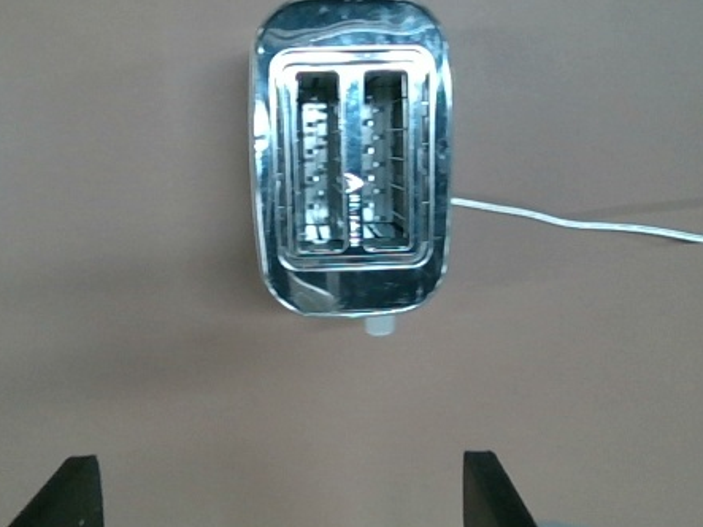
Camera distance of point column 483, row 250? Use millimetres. Somewhere near 685mm.
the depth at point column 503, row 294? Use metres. It's roughly 0.697m from the lens.
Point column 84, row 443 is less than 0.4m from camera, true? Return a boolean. False
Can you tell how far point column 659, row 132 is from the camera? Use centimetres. About 67.5cm.
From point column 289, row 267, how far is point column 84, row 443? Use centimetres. Looks like 38.3cm.
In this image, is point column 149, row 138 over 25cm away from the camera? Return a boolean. True
